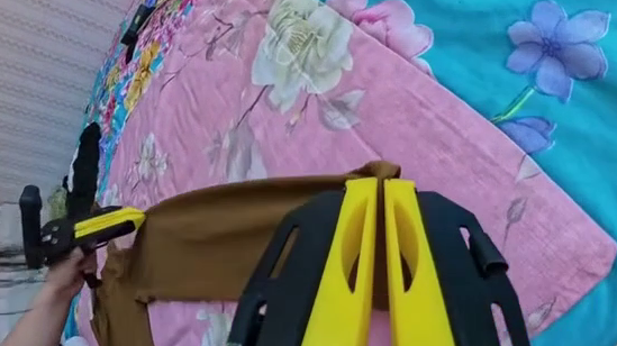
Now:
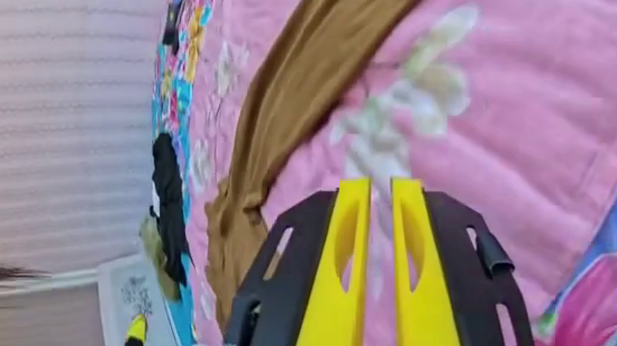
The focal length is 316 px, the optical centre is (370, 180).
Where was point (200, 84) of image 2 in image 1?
[132, 129]
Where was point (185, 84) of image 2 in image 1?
[123, 108]
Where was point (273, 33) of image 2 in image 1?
[185, 174]
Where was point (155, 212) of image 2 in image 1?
[68, 187]
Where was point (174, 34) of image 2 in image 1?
[133, 40]
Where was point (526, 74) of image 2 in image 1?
out of view
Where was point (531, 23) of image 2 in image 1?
hidden
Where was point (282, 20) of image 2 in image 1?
[192, 172]
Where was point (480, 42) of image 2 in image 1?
hidden
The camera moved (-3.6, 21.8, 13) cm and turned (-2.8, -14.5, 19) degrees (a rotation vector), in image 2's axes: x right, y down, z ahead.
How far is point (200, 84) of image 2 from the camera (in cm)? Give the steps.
Match in image 1: (132, 129)
Lens distortion: too large to triangulate
Estimated depth ≈ 60.4 cm
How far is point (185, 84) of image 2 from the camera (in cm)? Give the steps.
Match in image 1: (123, 108)
Lens distortion: too large to triangulate
Estimated depth ≈ 73.9 cm
